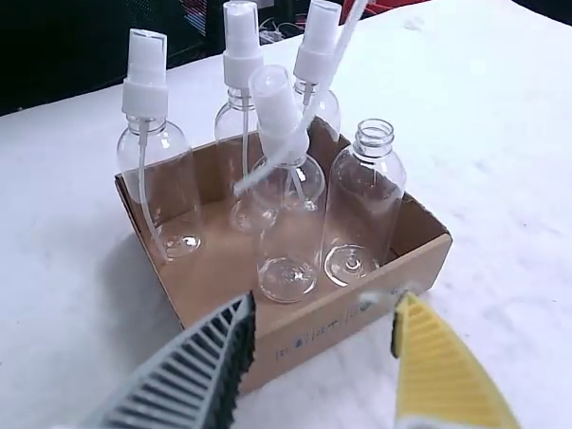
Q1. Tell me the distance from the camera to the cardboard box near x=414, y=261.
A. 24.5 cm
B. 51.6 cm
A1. A. 24.5 cm

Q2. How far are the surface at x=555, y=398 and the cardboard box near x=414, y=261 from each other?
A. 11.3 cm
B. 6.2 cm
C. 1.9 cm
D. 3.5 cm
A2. A. 11.3 cm

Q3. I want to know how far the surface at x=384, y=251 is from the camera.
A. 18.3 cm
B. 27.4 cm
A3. B. 27.4 cm

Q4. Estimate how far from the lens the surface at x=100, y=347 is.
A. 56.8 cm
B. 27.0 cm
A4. B. 27.0 cm

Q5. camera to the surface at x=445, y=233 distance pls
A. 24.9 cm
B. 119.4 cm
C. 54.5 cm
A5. A. 24.9 cm

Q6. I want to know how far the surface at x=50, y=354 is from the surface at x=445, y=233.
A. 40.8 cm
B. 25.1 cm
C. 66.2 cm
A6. B. 25.1 cm

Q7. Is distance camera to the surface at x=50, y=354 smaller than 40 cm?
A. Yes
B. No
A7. A. Yes

